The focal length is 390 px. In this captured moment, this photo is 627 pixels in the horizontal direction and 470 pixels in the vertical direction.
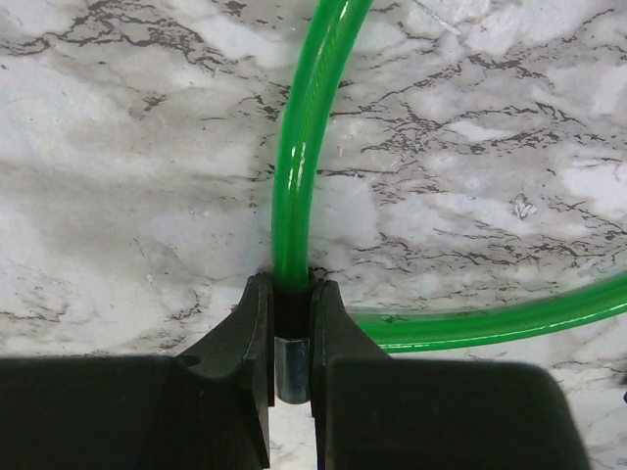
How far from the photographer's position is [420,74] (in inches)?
4.49

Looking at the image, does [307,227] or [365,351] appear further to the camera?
[307,227]

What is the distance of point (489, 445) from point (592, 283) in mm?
171

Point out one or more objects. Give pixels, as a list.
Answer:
- short silvery metal stub [292,366]

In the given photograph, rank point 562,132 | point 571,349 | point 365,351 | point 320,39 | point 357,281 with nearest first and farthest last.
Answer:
point 365,351 → point 320,39 → point 562,132 → point 357,281 → point 571,349

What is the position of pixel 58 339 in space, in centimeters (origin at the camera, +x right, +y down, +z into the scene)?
(-11.1, 4.3, 16.2)

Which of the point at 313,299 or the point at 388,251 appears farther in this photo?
the point at 388,251

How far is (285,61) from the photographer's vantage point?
11.0 cm

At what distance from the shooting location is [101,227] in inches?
5.31

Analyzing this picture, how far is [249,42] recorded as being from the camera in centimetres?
10.7

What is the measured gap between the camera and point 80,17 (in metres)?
0.101

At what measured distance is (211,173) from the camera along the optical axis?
12.7cm

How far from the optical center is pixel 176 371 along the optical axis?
0.115 feet

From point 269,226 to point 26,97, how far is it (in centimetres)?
8.2

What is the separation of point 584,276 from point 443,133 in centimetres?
9.6

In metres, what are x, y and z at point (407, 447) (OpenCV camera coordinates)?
(0.007, 0.016, 0.029)

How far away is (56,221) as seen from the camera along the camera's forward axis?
0.133m
